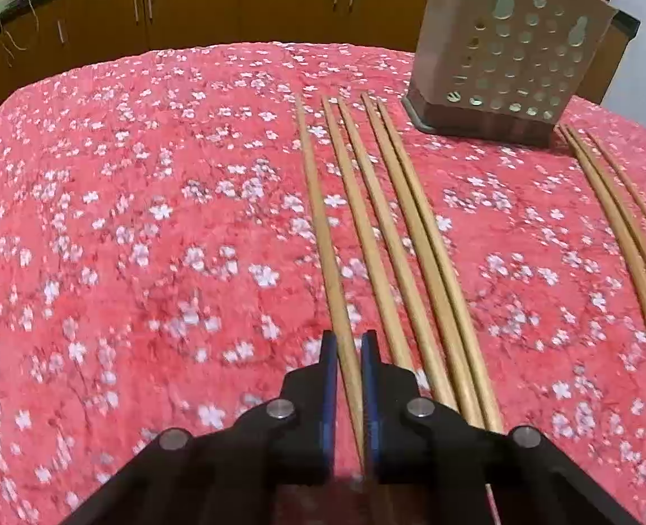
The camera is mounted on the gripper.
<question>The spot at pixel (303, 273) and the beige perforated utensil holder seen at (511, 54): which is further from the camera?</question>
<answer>beige perforated utensil holder seen at (511, 54)</answer>
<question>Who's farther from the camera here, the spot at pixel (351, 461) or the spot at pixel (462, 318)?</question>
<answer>spot at pixel (462, 318)</answer>
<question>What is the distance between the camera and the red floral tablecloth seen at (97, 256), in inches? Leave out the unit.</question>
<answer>5.7</answer>
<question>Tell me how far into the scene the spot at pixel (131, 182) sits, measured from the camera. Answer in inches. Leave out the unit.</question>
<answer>7.0</answer>
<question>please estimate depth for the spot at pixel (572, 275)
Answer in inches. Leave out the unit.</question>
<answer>6.2</answer>
